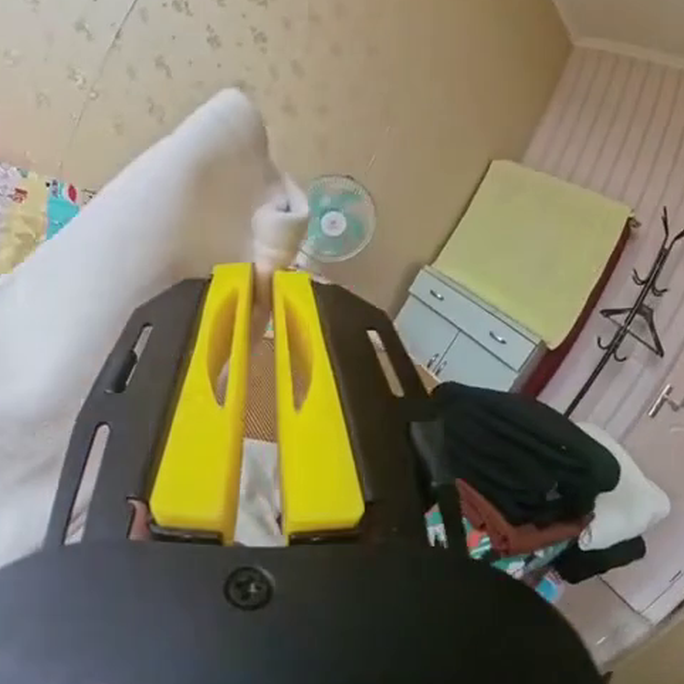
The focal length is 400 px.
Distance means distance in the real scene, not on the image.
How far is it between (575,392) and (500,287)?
2.777 ft

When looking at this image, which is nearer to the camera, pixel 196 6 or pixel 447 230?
pixel 196 6

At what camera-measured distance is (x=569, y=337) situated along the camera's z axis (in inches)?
91.52

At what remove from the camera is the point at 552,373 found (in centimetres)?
254.6

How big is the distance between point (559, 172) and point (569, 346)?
138.9 cm

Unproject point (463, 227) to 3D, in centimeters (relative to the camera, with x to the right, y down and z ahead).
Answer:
(88.4, -78.0, 274.0)

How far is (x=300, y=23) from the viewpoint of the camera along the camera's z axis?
1383 mm

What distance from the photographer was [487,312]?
7.973 ft

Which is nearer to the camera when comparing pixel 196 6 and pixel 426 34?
pixel 196 6

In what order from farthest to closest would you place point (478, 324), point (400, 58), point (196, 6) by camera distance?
1. point (478, 324)
2. point (400, 58)
3. point (196, 6)

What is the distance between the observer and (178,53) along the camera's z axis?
118.6 centimetres

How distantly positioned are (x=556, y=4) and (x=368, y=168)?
2.41 m

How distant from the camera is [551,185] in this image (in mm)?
2381

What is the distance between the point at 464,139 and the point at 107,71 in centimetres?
217.8

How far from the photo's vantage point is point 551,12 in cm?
226.6

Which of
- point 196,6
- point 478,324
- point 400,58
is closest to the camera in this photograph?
point 196,6

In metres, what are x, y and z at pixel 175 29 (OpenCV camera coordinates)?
(-0.602, -1.182, 1.121)

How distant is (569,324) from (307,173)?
1724mm

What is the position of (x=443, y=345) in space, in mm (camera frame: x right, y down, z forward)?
(656, 34, 2584)

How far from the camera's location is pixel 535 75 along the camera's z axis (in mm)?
2516

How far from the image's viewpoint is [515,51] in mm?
2252

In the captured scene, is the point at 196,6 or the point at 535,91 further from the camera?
the point at 535,91

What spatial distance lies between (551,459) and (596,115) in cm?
324.3
